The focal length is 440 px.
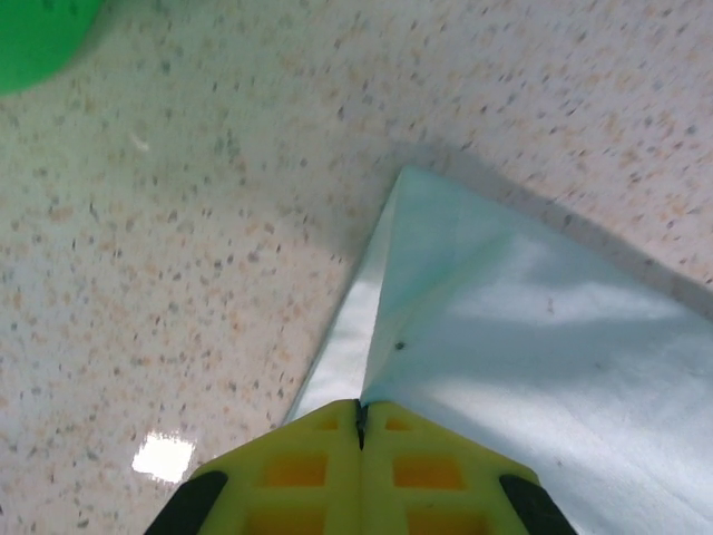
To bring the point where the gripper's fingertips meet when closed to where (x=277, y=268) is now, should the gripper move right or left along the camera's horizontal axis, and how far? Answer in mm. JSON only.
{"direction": "left", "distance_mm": 29}

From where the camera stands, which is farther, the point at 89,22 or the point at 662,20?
the point at 662,20

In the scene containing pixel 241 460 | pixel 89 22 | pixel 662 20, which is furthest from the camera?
pixel 662 20

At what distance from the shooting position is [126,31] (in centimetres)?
14.2

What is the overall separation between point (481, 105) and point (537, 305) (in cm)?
7.3

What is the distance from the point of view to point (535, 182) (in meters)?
0.155

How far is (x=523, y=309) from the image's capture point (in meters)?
0.150

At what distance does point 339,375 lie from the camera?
0.155 metres

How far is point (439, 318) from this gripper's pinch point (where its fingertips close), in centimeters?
6.1

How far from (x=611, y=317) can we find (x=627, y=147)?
2.43 inches

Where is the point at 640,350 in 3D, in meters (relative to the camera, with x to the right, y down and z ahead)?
(0.102, 0.030, 0.155)

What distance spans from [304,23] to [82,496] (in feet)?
0.601

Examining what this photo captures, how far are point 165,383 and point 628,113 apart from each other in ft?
0.630

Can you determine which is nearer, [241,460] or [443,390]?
[241,460]

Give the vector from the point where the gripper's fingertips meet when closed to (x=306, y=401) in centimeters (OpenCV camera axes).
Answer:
(-1.9, 1.4, 6.2)

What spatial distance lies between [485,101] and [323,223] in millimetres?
71

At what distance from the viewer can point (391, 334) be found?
5.50 inches

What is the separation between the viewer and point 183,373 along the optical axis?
15.3 centimetres

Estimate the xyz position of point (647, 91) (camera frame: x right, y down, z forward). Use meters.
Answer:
(0.105, -0.063, 0.154)

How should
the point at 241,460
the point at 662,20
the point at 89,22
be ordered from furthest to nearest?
the point at 662,20
the point at 89,22
the point at 241,460

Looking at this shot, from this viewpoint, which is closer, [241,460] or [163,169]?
[241,460]

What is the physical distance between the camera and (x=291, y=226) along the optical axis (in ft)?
0.494

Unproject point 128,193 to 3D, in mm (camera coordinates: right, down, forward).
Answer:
(-77, -25, 146)

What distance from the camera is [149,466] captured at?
6.09 inches

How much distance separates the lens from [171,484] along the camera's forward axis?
0.511 feet

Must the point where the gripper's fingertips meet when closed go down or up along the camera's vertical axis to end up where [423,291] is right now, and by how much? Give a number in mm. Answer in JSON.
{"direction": "up", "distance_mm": 26}

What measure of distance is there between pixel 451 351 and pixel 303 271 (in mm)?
58
